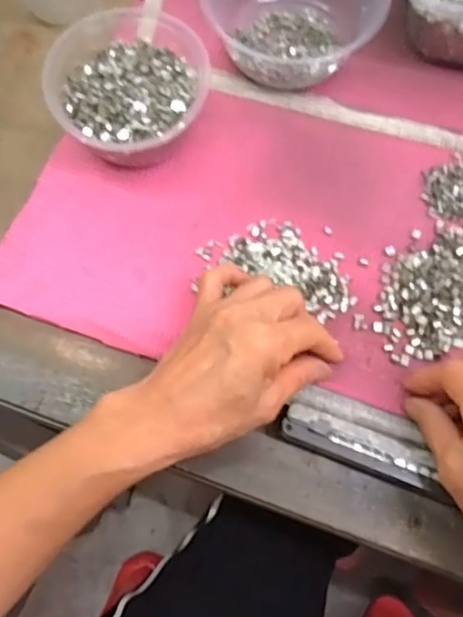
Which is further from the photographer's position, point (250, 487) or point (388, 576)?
point (388, 576)

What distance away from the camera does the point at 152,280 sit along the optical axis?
40.2 centimetres

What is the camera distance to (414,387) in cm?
35.9

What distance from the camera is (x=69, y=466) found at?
0.311 m

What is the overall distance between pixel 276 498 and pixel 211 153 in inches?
9.85

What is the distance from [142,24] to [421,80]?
0.768 feet

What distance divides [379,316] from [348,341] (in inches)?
1.10

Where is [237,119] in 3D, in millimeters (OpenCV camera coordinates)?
(5, -147, 445)

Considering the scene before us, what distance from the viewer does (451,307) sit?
38.2 cm

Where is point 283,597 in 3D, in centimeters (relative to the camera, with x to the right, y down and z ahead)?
(5.1, 28.4, 57.0)

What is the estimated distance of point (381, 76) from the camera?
459 millimetres

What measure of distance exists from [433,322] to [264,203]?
14.5 centimetres

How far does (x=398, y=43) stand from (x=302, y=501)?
0.360 m

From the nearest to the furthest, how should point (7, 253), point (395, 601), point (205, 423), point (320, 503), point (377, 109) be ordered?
point (205, 423) → point (320, 503) → point (7, 253) → point (377, 109) → point (395, 601)

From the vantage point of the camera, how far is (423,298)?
387 millimetres

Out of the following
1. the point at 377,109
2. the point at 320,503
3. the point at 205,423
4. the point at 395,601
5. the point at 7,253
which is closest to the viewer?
the point at 205,423

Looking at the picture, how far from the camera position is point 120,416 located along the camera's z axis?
317mm

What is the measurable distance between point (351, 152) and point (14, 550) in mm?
346

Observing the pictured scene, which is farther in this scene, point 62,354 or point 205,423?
point 62,354

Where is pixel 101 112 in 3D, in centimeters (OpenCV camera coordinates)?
(-9.0, -13.5, 39.6)

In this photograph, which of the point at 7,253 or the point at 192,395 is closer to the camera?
the point at 192,395

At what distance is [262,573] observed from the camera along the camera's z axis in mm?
577

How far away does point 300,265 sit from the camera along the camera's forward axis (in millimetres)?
402
